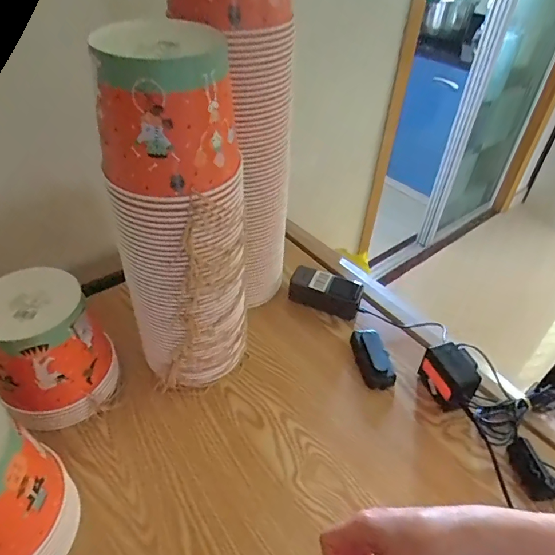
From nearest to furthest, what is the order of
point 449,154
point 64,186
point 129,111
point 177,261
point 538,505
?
point 129,111 → point 177,261 → point 538,505 → point 64,186 → point 449,154

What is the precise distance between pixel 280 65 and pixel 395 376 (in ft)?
1.56

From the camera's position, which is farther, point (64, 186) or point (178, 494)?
point (64, 186)

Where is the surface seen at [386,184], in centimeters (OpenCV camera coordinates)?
(65.9, -56.2, 267.7)

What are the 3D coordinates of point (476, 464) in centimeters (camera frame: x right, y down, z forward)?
(27.7, 25.9, 61.5)

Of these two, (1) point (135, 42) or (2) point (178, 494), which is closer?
(1) point (135, 42)

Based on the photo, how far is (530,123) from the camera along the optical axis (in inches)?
87.75

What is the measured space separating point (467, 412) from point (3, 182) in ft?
2.90

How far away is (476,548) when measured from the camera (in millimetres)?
355

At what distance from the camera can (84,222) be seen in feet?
2.65

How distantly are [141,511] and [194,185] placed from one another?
0.40m

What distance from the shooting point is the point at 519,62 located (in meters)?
1.92

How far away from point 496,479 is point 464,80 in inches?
79.13

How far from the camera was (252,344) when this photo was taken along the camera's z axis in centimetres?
75.1

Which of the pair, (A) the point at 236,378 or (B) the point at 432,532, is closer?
(B) the point at 432,532

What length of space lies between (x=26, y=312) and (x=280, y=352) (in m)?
0.38

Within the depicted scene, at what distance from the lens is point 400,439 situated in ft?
2.10

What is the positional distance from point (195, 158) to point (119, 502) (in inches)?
16.89

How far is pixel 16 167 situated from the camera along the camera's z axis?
2.686 feet

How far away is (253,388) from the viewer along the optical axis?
0.69 meters

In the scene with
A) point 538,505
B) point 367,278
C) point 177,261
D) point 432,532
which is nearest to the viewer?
point 432,532

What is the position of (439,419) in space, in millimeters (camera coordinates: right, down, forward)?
(244, 214, 666)

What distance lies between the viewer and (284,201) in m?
0.72
